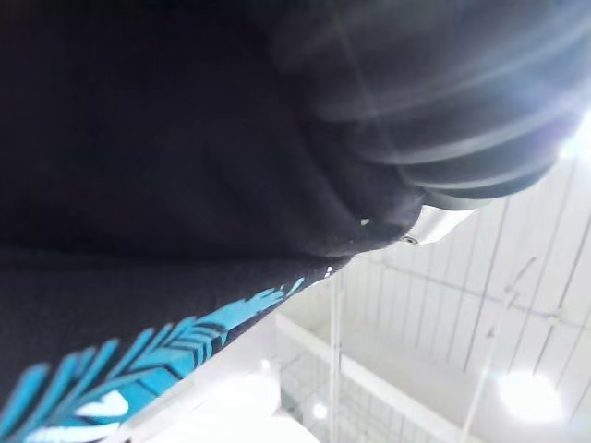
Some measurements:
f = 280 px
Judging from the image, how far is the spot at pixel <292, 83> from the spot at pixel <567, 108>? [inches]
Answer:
2.4
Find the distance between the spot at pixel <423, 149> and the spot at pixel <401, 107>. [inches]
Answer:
0.4
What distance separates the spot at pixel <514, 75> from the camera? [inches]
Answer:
2.5
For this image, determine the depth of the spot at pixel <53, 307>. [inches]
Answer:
1.8
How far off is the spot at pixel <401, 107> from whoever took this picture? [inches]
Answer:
2.4
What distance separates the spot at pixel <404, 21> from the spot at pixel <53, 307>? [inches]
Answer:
3.2
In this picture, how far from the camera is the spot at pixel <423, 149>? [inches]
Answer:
2.4
